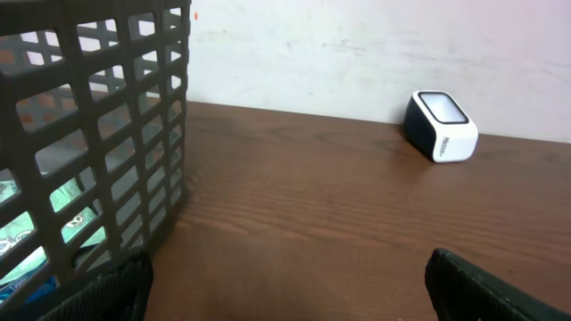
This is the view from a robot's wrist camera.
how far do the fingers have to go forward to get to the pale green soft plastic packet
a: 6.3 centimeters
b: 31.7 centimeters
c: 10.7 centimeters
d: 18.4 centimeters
c

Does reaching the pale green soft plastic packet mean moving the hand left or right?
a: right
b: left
b

